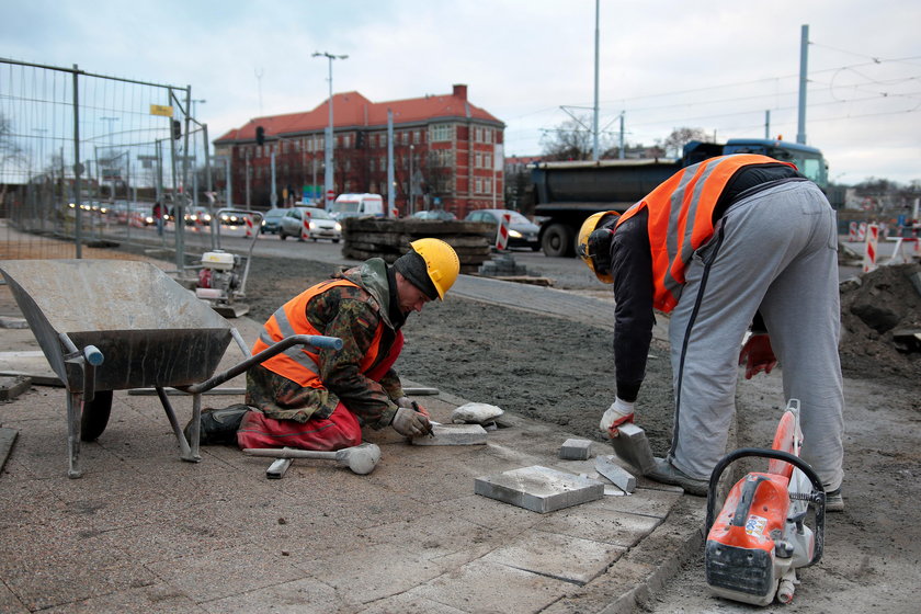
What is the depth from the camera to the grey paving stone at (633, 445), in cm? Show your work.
Edge pixels: (616, 432), (655, 463)
Physical size parallel to the image plane ≈ 23.1 cm
Size in the image = √((655 - 616)² + (463 - 432)²) = 50 px
Focal length ≈ 820 px
Depth = focal length · physical size / size in the image = 820 · 23.1 / 50 = 378.8 cm
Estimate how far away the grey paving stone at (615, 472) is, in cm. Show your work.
Edge pixels: (595, 458), (636, 487)
Physical size parallel to the image plane ≈ 23.9 cm
Size in the image = √((636 - 595)² + (487 - 458)²) = 50 px
Depth = focal length · physical size / size in the image = 820 · 23.9 / 50 = 392.0 cm
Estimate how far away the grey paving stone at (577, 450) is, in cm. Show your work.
Edge pixels: (559, 449), (591, 449)
Physical size parallel to the image plane ≈ 16.6 cm
Size in the image = 591 - 559 = 32 px
Depth = focal length · physical size / size in the image = 820 · 16.6 / 32 = 425.4 cm
